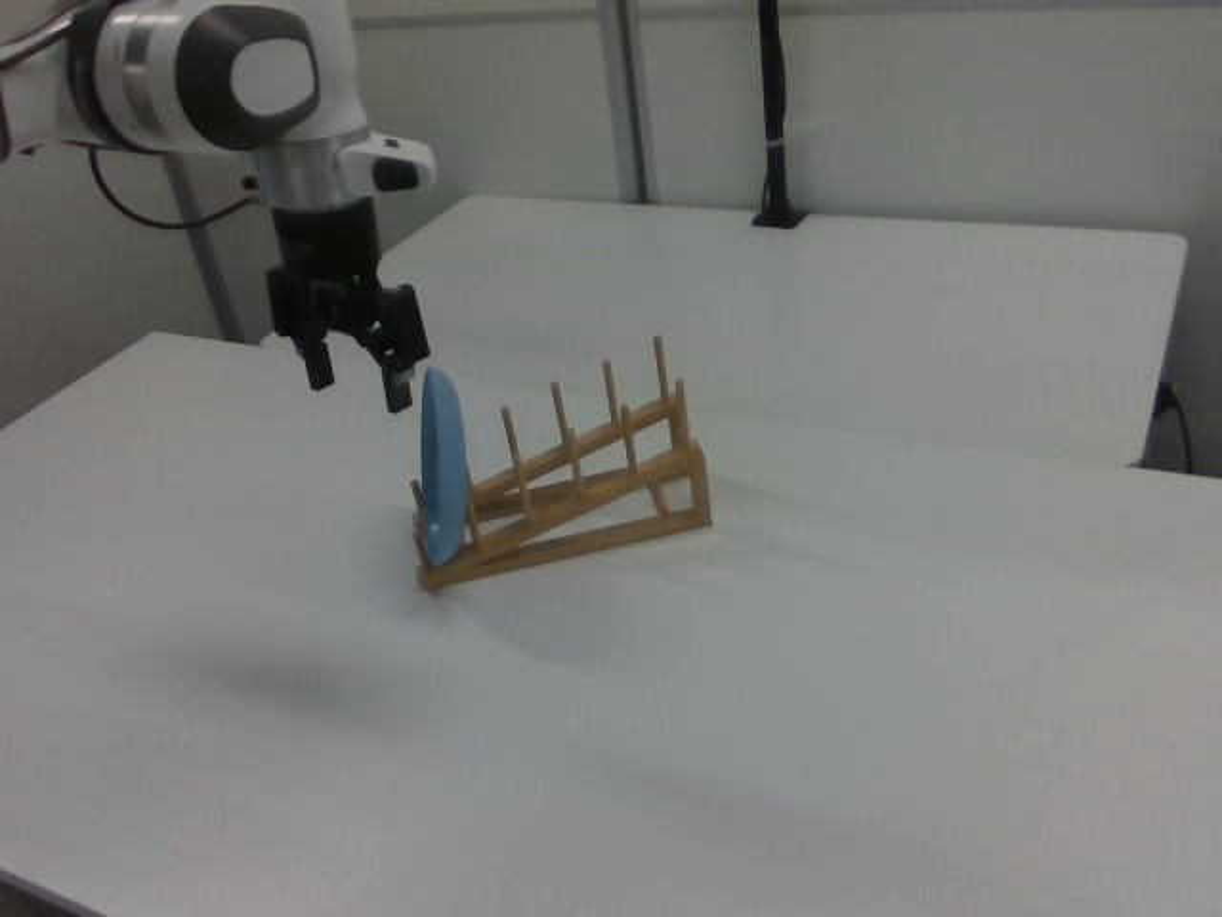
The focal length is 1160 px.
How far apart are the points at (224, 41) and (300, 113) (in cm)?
7.6
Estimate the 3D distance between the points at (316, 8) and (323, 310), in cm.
22.9
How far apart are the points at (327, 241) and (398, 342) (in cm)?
8.9
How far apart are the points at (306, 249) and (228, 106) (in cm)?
15.0
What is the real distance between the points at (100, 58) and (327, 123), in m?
0.149
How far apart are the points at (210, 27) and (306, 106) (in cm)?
8.3
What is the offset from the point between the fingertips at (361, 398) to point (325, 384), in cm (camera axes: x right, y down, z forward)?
-3.6, -1.2, 2.3
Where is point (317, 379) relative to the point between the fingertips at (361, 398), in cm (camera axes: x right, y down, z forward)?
-4.0, -1.7, 1.5
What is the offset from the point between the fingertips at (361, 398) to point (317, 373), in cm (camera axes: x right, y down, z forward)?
-4.0, -2.1, 1.4
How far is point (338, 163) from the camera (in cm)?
82.8
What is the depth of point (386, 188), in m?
0.847
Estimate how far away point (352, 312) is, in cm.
89.1
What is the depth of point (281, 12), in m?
0.759
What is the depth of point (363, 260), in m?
0.873
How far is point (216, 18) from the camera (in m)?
0.716
